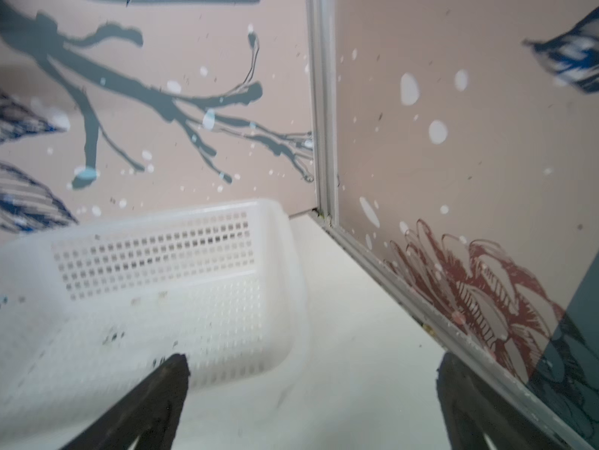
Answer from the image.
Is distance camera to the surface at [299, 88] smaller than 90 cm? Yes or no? Yes.
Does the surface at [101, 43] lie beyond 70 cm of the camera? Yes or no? No.
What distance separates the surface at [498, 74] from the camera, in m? The camera is 0.197 m from the surface at [498, 74].
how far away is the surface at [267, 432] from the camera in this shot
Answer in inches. Approximately 8.8 in.
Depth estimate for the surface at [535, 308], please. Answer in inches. Roughly 9.1 in.
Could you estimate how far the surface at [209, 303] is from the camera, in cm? Somewhere near 35.4 cm.
